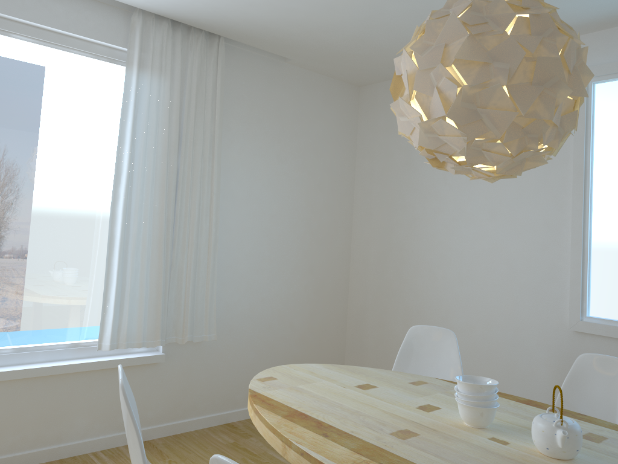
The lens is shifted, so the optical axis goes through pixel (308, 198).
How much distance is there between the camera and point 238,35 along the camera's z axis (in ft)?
12.1

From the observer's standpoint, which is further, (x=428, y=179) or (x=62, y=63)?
(x=428, y=179)

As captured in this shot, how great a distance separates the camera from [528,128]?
1594 mm

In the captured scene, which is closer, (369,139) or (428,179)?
(428,179)

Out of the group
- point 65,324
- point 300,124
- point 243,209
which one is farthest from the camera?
point 300,124

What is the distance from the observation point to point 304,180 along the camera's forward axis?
431cm

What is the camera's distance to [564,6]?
9.64 feet

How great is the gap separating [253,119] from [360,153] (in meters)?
1.11

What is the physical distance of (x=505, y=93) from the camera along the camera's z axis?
5.00ft

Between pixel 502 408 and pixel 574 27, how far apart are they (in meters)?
2.31

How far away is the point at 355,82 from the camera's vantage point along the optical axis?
15.1 ft

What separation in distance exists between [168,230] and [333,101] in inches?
74.0

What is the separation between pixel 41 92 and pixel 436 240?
2815mm

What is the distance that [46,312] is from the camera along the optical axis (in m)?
3.12

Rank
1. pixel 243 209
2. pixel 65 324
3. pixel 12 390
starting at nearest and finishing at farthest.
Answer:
1. pixel 12 390
2. pixel 65 324
3. pixel 243 209

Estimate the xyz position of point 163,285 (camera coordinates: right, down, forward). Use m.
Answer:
(-0.92, 0.55, 3.36)

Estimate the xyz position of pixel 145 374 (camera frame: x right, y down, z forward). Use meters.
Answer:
(-1.05, 1.13, 3.41)

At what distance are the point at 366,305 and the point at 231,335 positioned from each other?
1.21 meters

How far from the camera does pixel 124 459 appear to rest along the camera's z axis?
311 cm

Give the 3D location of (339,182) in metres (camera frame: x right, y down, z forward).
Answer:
(0.26, -0.14, 4.56)

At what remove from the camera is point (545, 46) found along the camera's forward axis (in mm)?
1558

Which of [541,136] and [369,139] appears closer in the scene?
[541,136]

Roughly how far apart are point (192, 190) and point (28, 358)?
1371 mm
